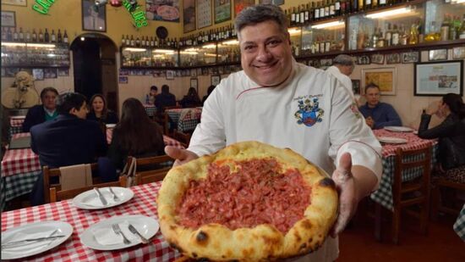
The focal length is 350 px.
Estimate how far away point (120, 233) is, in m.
1.575
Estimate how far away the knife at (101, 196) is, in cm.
202.6
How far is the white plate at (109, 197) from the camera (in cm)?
203.1
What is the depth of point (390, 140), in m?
3.857
